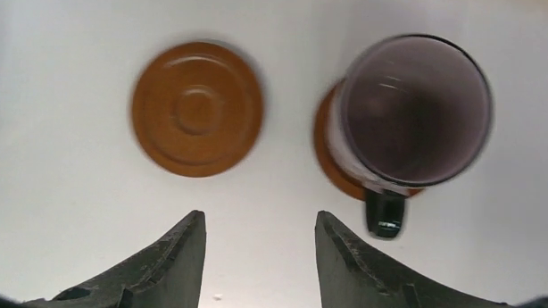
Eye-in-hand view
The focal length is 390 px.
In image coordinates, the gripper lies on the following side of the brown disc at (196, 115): right.
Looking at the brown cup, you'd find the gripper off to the left in this shot.
